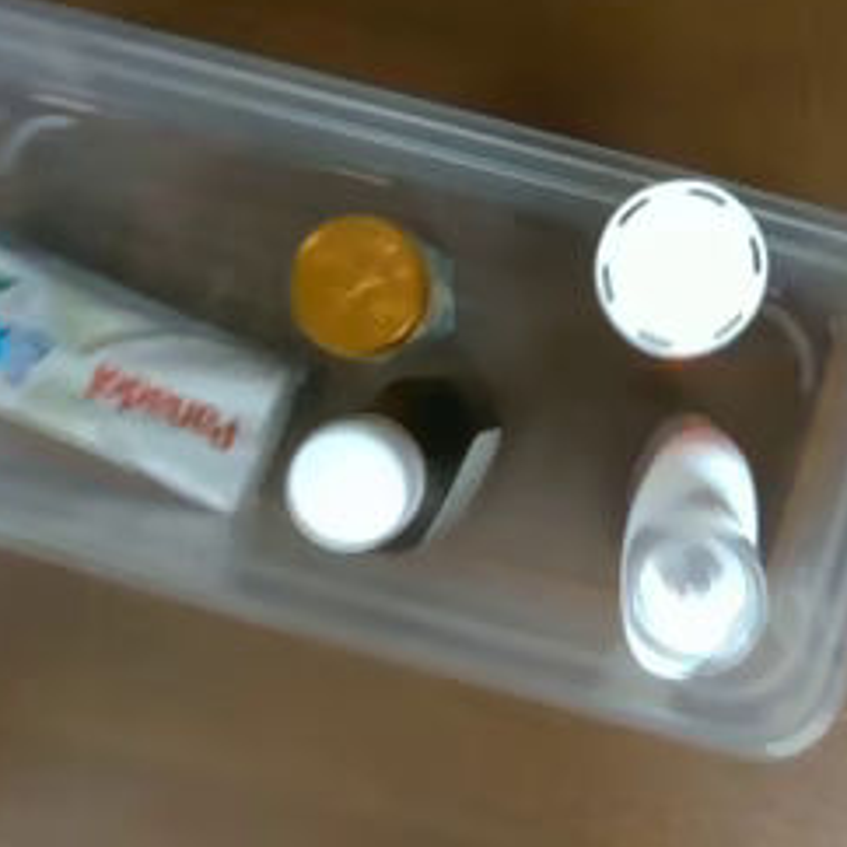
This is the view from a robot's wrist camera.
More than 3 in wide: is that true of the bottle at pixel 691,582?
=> No
